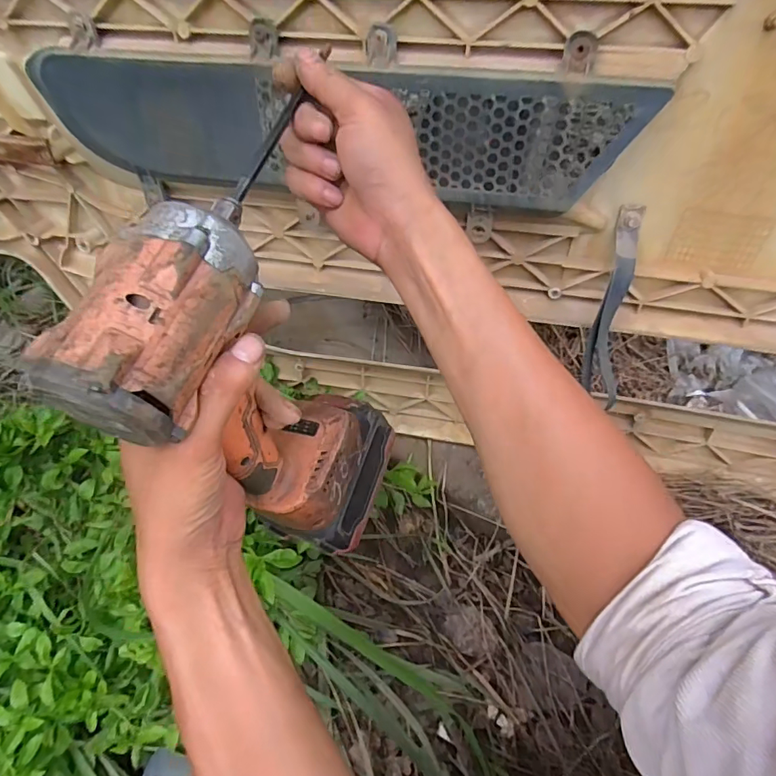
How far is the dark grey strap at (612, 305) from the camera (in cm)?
46.8
